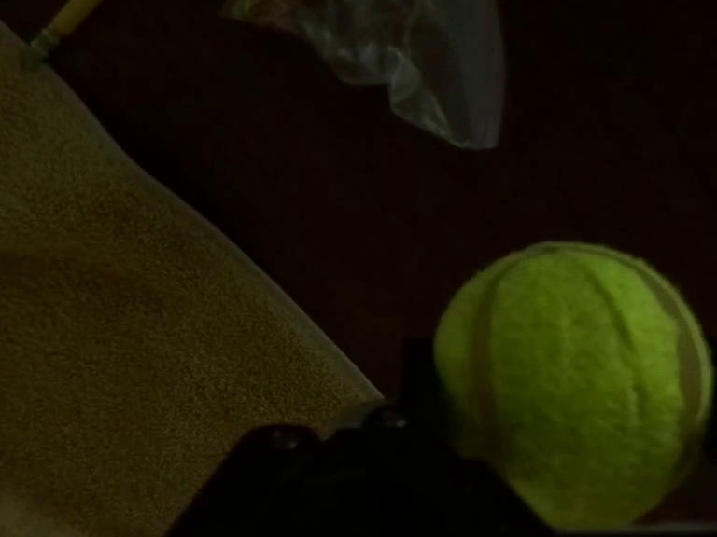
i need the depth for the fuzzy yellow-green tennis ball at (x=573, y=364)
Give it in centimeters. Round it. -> Estimated at 12 cm.
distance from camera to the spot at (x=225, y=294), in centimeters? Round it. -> Its depth is about 30 cm.
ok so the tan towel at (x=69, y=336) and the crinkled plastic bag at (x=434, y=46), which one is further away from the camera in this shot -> That would be the tan towel.
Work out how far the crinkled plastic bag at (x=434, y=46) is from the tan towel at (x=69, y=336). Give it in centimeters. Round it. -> Estimated: 20 cm.
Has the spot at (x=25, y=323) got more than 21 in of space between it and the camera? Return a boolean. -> False
